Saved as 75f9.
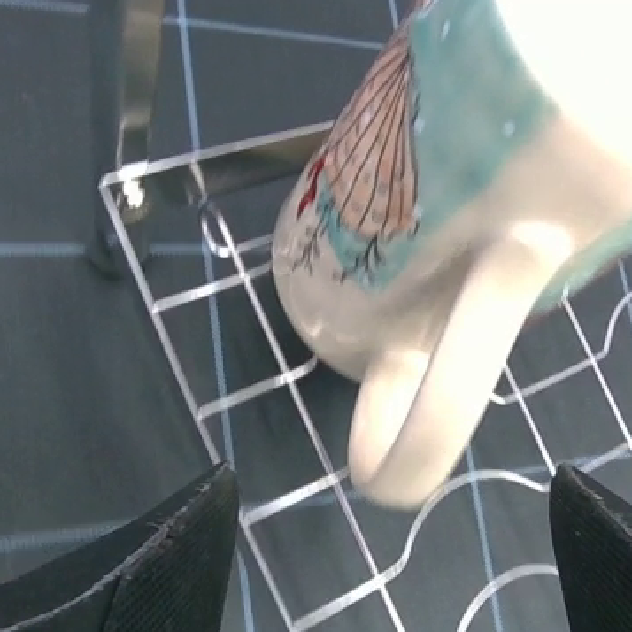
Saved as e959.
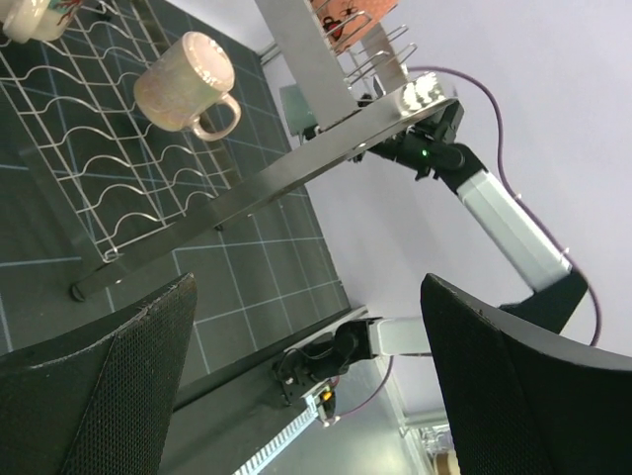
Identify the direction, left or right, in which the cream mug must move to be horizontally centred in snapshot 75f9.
Left.
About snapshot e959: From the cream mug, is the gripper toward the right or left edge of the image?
Right.
